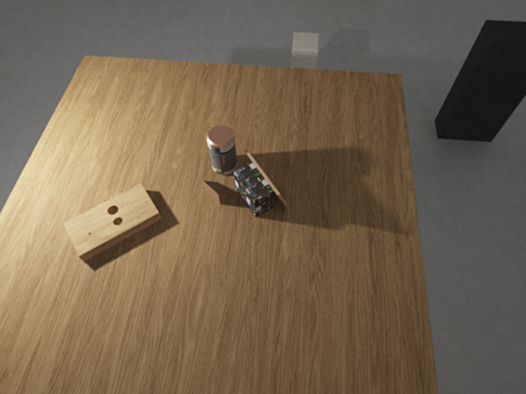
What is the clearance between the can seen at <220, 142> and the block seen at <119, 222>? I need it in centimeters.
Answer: 17.6
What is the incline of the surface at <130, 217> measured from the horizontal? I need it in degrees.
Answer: 0
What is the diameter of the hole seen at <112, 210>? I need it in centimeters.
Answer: 2.7
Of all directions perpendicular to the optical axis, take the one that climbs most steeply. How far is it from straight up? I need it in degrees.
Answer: 58
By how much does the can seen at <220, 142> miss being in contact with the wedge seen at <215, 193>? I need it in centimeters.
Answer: 2.2
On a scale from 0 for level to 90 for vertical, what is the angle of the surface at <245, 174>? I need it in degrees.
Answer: 0
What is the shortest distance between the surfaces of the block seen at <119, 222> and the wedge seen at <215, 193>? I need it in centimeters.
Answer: 12.7
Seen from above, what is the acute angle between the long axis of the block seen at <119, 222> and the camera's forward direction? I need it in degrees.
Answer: 57
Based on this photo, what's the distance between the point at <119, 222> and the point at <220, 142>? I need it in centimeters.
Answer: 30.8
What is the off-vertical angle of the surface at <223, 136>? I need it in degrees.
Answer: 90
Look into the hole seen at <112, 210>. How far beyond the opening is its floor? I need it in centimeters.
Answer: 1.7
